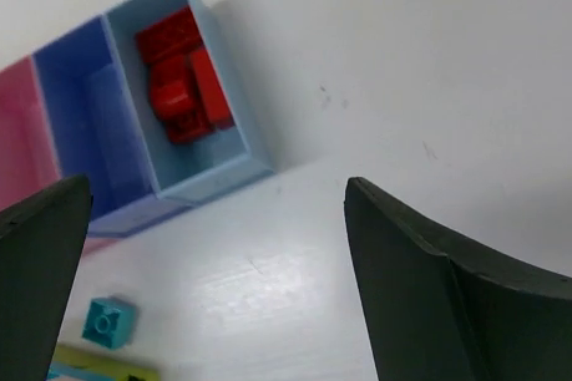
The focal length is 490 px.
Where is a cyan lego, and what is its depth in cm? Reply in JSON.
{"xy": [110, 320], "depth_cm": 39.1}
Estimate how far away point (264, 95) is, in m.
0.416
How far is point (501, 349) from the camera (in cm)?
6.2
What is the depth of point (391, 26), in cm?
39.4
